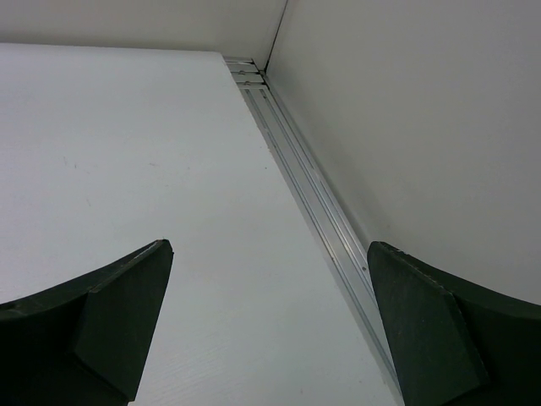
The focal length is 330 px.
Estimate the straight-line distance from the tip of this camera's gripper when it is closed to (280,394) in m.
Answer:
0.251

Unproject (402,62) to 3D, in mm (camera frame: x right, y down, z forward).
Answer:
(177, -182, 432)

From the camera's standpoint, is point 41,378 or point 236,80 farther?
point 236,80

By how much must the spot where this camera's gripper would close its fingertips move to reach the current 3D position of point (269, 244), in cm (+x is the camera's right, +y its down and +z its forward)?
(0.2, 3.4, 27.4)

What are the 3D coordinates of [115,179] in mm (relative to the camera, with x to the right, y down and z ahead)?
(-184, -27, 402)

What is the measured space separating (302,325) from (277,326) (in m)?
0.030

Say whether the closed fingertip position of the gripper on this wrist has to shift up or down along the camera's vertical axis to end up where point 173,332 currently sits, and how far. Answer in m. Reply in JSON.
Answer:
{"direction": "down", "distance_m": 0.110}

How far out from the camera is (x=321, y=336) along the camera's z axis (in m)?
0.379

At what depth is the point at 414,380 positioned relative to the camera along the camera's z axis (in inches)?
3.99

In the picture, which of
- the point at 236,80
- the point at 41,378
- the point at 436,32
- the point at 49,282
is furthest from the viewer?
the point at 236,80

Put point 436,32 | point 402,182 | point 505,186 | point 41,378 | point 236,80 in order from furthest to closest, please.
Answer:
1. point 236,80
2. point 402,182
3. point 436,32
4. point 505,186
5. point 41,378

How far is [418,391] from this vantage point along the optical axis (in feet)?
0.322

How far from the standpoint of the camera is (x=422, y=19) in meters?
0.400

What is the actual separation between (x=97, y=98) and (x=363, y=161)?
15.75 inches

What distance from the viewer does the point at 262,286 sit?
38.9 centimetres

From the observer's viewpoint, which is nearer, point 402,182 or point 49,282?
point 49,282

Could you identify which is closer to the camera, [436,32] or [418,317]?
[418,317]

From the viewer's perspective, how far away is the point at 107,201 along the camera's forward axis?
383 mm

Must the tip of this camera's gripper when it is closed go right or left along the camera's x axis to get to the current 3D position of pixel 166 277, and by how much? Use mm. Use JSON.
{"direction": "left", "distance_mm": 44}

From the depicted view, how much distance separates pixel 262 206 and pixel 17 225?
0.902 feet

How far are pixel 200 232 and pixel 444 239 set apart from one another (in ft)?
1.027

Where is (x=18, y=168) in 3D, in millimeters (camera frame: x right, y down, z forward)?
(-280, -37, 369)

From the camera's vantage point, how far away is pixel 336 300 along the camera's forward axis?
409mm

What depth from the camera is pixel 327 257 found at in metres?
0.457

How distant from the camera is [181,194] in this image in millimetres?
420

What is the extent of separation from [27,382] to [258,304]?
32.3 cm

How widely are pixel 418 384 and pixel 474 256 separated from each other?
369mm
